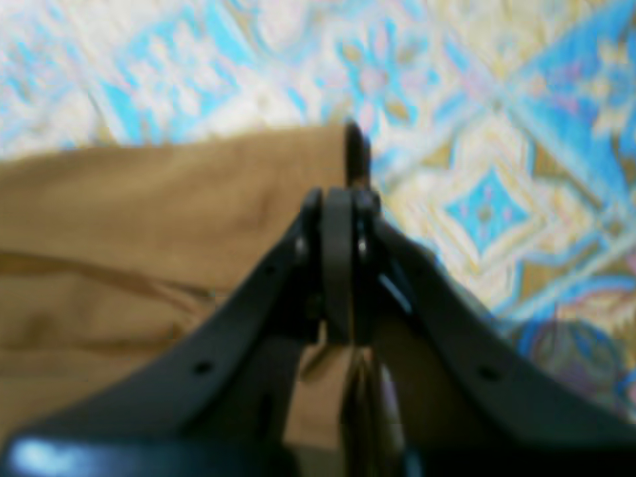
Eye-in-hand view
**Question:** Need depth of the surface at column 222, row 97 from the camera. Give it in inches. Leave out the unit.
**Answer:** 8.1

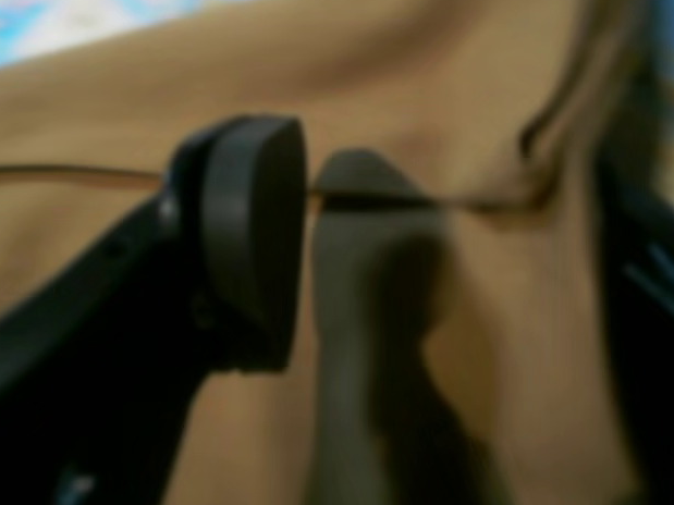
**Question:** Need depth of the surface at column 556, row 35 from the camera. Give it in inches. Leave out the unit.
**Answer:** 3.7

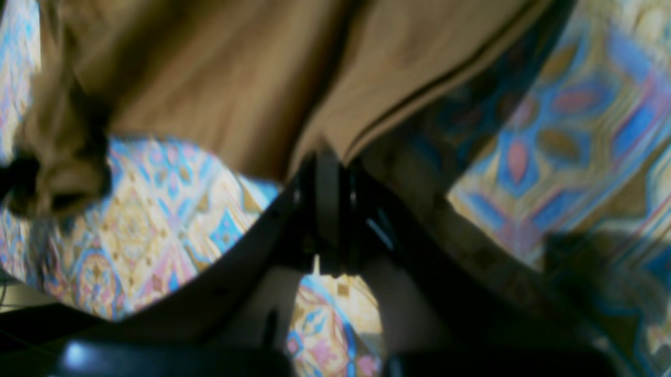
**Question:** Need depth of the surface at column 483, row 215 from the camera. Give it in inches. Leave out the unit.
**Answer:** 5.2

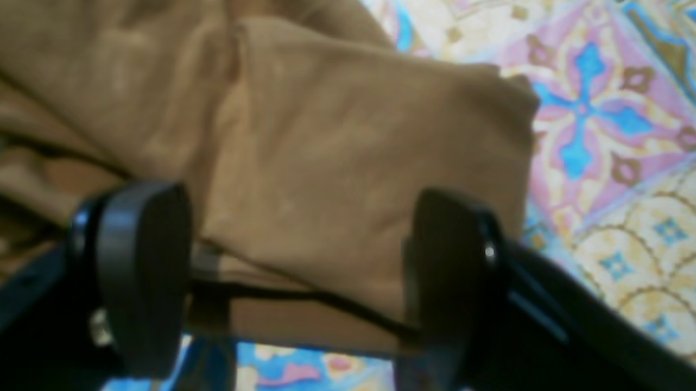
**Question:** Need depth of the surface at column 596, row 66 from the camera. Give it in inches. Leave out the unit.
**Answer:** 8.7

